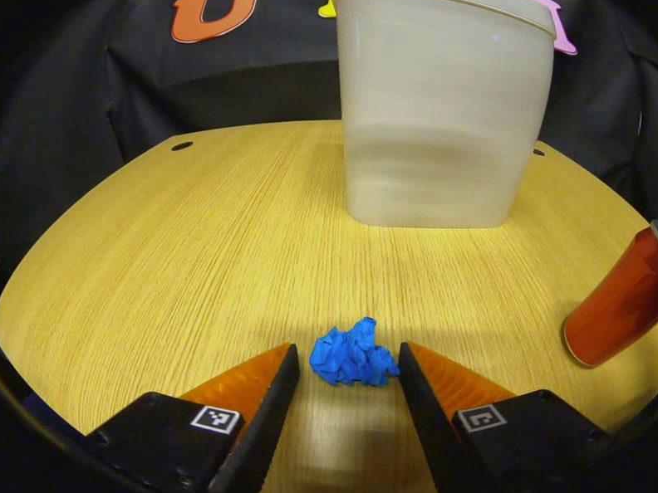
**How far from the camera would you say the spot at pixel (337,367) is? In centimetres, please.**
It's 13.4 cm away.

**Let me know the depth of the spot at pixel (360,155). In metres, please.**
The spot at pixel (360,155) sits about 0.191 m away.

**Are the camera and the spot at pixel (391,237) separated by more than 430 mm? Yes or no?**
no

